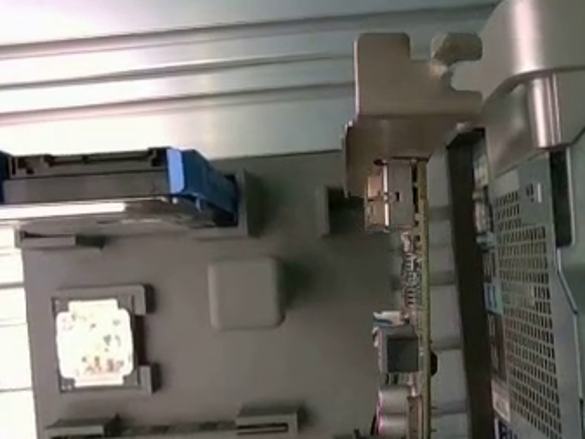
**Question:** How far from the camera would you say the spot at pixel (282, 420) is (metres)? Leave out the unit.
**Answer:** 0.381

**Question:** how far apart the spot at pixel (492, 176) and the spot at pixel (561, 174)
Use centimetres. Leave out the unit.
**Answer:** 9.7

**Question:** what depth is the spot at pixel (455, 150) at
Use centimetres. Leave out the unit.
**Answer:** 39.6

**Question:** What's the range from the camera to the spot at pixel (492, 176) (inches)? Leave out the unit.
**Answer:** 14.0

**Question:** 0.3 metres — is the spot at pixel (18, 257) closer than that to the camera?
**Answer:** no

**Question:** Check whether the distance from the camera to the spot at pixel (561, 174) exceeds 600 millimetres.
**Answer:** no

